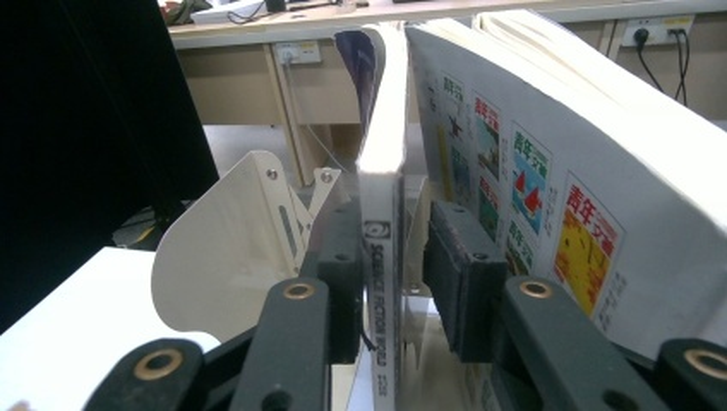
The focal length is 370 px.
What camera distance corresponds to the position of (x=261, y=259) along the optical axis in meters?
0.327

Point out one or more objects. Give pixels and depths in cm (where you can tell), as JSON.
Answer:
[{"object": "thin magazine", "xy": [381, 213]}, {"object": "thicker white book", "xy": [530, 172], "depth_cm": 11.3}]

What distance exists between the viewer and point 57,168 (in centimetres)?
120.3

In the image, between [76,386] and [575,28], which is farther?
[575,28]

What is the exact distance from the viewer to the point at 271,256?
34.4cm

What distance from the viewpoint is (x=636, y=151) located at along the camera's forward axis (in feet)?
0.228

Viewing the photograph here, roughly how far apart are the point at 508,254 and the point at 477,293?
8.0 cm

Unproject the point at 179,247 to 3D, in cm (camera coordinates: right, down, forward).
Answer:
(-11.4, 2.6, 22.9)

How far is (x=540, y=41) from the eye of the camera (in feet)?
0.438

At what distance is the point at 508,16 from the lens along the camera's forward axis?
0.577 feet

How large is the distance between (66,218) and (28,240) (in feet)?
0.426

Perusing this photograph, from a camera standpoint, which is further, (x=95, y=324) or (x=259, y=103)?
(x=259, y=103)

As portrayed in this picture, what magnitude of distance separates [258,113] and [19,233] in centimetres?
90.6

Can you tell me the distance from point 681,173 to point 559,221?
41 mm

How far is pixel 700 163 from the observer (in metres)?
0.064

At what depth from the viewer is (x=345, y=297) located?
7.7 centimetres

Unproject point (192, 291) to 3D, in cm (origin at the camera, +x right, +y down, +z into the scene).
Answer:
(-11.2, 5.7, 24.4)

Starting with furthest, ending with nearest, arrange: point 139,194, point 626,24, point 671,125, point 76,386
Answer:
point 139,194, point 626,24, point 76,386, point 671,125
